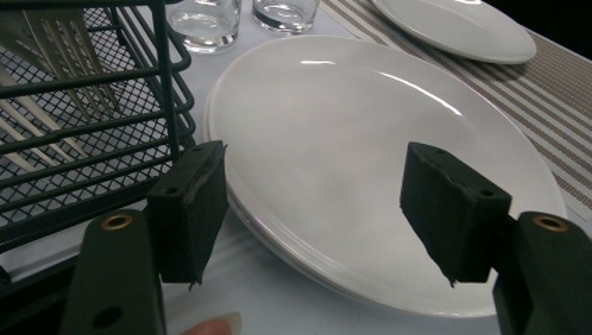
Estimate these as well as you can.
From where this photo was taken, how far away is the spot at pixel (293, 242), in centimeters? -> 11.2
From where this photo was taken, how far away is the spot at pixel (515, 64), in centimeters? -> 33.7
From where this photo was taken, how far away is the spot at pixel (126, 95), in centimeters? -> 17.0
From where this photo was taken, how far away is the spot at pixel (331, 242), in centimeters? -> 14.1
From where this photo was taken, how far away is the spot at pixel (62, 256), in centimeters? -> 11.5
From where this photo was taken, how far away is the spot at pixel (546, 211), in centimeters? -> 16.3
